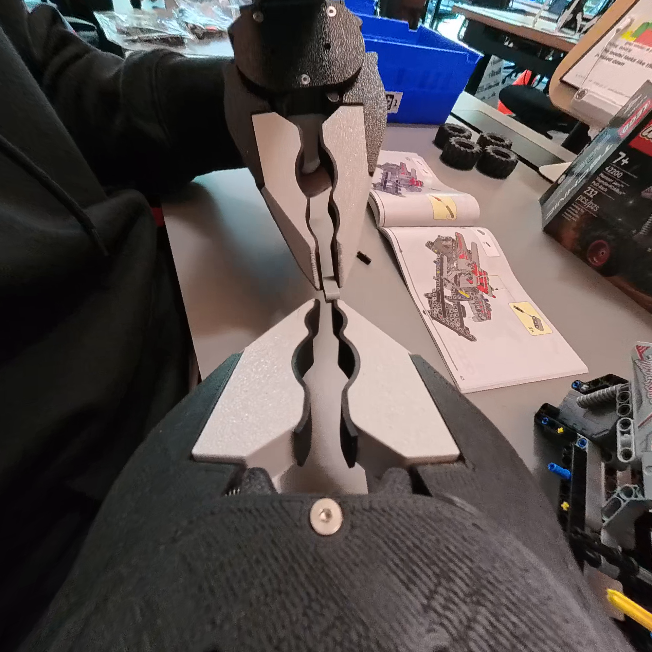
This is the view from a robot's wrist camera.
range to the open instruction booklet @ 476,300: 0.26 m
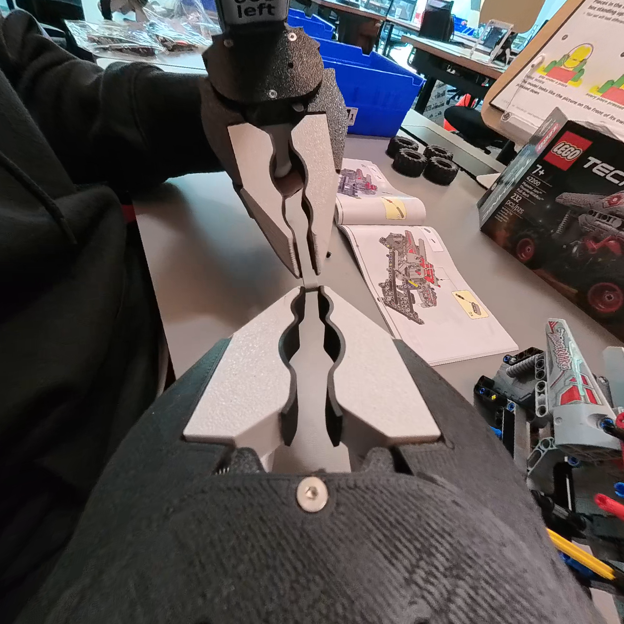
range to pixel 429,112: 2.29 m
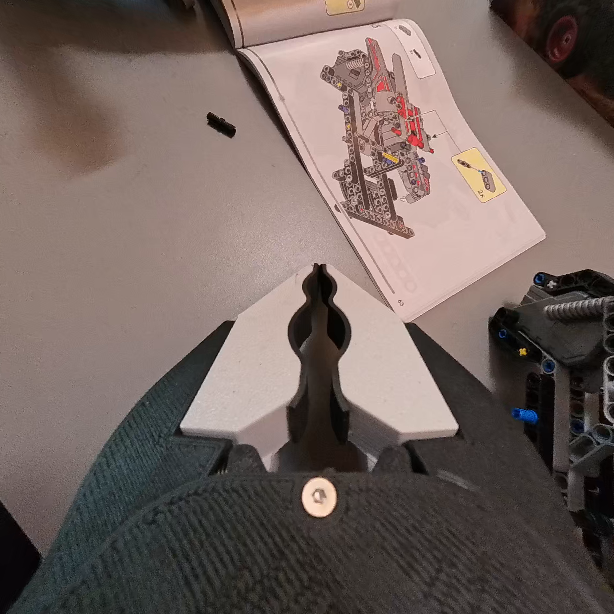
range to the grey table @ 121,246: 0.14 m
